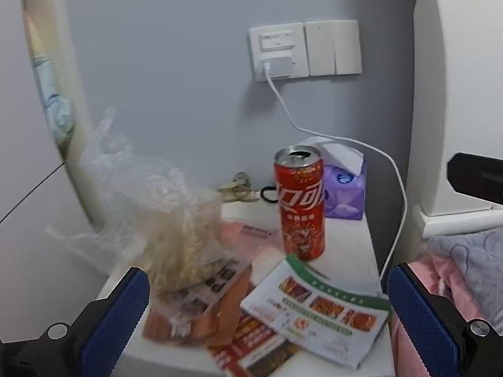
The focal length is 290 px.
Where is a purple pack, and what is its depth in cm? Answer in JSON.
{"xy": [342, 189], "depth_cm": 41.5}
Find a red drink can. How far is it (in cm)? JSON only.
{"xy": [298, 163], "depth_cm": 30.9}
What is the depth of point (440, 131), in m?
0.30
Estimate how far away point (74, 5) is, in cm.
37.5
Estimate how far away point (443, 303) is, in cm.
7.7
